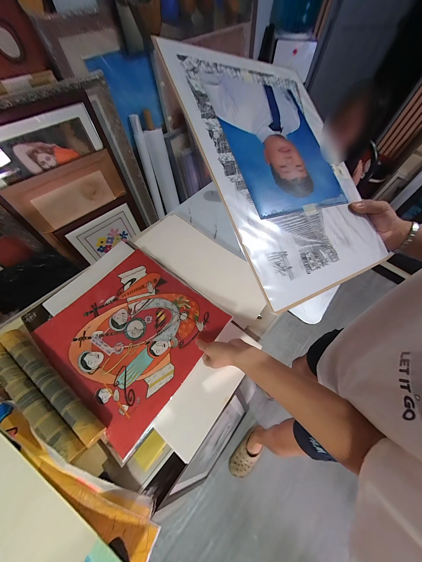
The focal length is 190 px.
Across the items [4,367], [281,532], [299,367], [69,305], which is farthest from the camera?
[281,532]

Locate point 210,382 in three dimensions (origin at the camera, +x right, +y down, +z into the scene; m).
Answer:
(0.000, 0.261, 0.494)

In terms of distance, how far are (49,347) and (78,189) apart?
2.769 ft

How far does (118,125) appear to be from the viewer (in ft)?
3.311

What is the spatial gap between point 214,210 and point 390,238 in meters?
0.723

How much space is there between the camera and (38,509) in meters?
0.349

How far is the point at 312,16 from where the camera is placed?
1.427m

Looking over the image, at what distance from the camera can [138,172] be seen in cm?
120.5

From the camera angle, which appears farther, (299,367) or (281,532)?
(281,532)

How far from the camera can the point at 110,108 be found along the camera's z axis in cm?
95.8

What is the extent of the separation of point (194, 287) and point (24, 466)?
530 mm

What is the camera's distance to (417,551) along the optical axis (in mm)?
166

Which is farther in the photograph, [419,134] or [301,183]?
[419,134]

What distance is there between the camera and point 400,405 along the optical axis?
227mm

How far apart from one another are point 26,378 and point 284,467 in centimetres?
126.5

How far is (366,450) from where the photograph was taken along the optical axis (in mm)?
249

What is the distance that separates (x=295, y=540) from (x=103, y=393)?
3.991 feet

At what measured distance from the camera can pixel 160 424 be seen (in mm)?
436

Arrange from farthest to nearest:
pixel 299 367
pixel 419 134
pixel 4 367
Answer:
pixel 419 134 → pixel 299 367 → pixel 4 367

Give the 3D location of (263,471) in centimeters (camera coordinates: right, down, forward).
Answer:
(27.7, 101.4, 102.2)

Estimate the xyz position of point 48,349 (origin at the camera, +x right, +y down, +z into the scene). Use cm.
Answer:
(-44.5, 18.8, 52.6)

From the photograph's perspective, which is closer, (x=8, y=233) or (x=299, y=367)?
(x=299, y=367)

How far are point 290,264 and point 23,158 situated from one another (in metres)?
1.197
